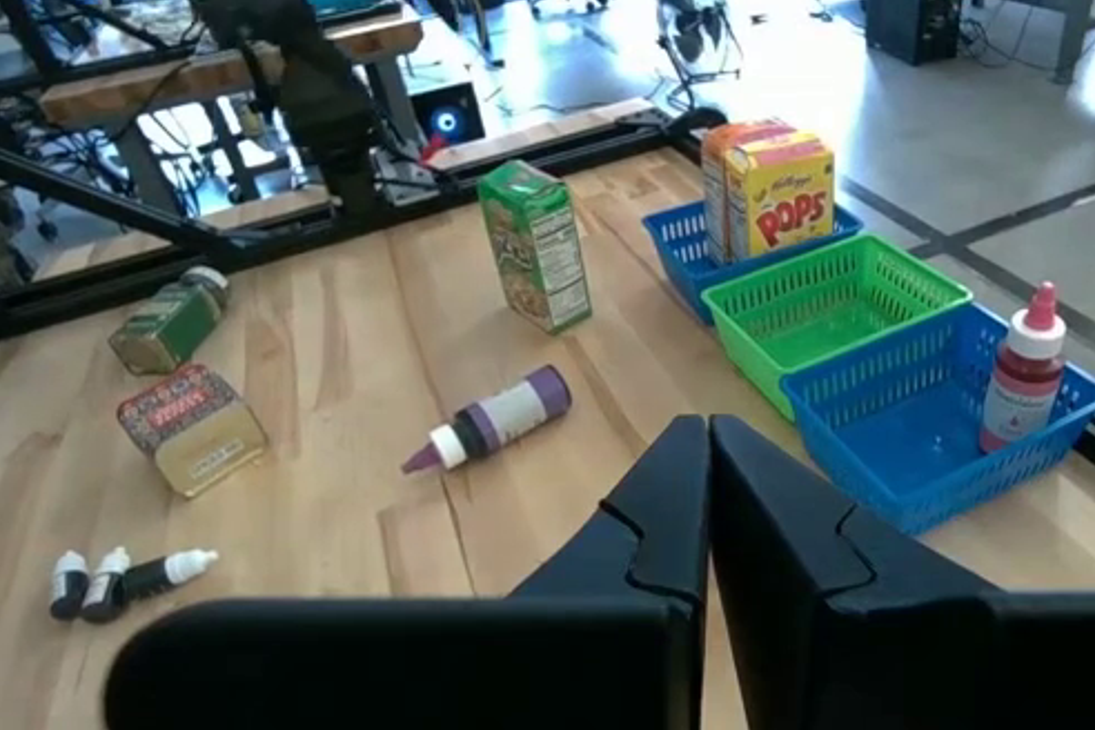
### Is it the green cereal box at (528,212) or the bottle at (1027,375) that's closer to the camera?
The bottle, I think.

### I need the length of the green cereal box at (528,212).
About 13.9 centimeters.

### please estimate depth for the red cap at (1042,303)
Somewhere near 37.6 centimeters.

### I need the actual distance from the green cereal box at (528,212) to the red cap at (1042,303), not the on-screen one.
About 33.9 centimeters apart.

